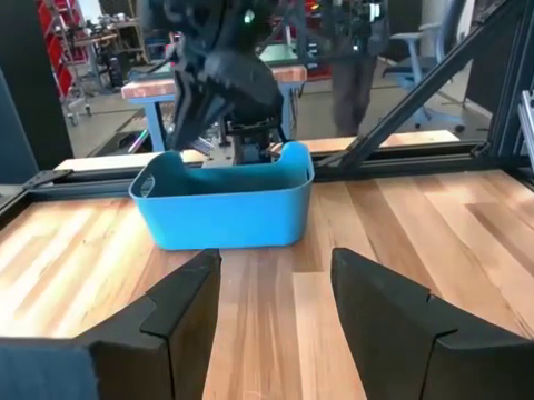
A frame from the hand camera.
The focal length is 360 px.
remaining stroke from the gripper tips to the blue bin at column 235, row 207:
9.9 in
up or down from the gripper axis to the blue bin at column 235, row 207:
down
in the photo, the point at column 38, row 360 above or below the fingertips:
below
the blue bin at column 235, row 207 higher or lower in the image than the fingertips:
higher
